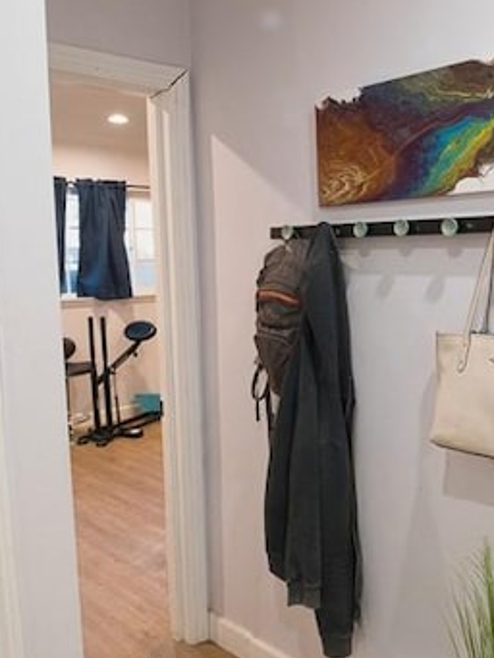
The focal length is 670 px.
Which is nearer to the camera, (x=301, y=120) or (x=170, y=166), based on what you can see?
(x=301, y=120)

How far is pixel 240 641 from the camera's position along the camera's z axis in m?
2.52

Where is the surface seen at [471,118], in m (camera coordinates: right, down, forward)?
(0.56, -0.52, 1.58)

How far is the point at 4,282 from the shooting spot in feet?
3.79

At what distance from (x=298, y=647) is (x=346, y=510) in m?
0.67

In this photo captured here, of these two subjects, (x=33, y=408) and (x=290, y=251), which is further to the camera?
(x=290, y=251)

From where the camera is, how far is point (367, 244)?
1.88 metres

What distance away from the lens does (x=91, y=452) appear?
216 inches

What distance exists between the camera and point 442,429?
1597 millimetres

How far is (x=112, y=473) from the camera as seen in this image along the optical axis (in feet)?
16.2

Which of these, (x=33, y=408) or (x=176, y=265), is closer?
(x=33, y=408)

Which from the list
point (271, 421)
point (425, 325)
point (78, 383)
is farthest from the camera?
point (78, 383)

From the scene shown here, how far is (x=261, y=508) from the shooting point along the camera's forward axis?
2345 millimetres

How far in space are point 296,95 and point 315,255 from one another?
0.52m

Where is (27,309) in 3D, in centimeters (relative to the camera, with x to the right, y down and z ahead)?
(-36, -3, 118)

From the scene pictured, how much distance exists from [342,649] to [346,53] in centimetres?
174

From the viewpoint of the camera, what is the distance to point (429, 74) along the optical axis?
165 centimetres

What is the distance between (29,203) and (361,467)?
1.24 meters

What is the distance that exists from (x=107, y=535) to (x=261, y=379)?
1.97m

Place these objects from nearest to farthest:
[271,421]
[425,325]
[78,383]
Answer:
[425,325] → [271,421] → [78,383]

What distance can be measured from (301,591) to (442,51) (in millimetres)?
1550

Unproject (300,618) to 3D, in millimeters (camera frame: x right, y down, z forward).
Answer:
(194, 971, 2255)

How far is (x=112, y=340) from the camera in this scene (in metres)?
6.36
